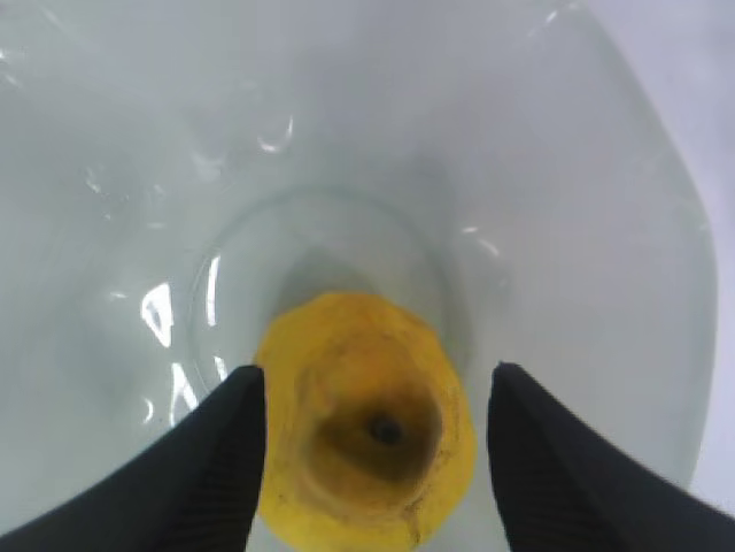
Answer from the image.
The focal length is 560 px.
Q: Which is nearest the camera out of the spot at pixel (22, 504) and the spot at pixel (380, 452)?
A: The spot at pixel (380, 452)
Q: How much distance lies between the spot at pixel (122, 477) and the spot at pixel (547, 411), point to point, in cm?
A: 6.6cm
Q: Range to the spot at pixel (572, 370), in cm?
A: 21.7cm
